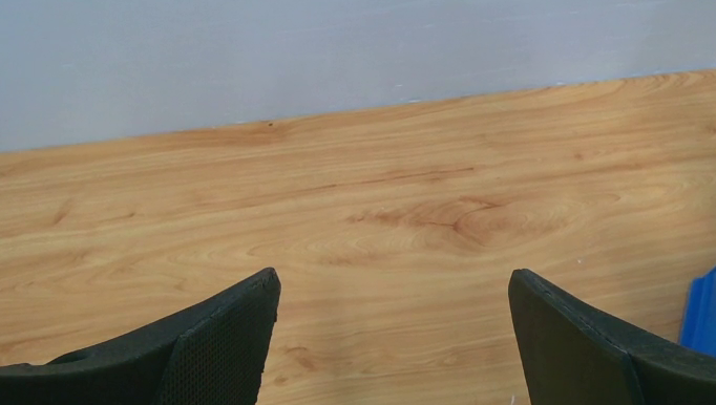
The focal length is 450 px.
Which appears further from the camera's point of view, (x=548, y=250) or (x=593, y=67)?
(x=593, y=67)

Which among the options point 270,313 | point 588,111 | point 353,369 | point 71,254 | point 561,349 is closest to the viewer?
point 561,349

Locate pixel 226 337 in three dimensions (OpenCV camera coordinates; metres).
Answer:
(-0.029, 0.030, 0.103)

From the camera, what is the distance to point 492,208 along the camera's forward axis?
1.245ft

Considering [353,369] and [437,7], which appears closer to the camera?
[353,369]

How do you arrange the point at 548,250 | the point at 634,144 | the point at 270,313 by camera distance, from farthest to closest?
the point at 634,144 > the point at 548,250 > the point at 270,313

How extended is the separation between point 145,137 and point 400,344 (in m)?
0.314

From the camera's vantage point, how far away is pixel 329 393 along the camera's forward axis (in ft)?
0.983

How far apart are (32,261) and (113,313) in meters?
0.090

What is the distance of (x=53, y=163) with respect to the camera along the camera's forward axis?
1.436 ft

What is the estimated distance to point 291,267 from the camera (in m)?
0.359

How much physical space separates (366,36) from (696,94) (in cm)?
35.2

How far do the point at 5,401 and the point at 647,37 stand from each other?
53.3 centimetres

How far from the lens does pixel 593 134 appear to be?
42.2 centimetres

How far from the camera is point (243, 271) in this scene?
14.12 inches

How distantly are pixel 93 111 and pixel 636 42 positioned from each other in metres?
0.520

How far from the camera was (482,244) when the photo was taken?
359 millimetres

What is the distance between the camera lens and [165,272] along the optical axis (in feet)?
1.188

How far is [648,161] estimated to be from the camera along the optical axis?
400 mm

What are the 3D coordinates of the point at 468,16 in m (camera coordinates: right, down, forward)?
(0.097, -0.162, 0.391)

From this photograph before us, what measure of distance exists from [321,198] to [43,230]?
23.1cm

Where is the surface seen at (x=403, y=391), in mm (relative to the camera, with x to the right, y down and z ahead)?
(31, 126, 297)

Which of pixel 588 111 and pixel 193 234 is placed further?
pixel 588 111
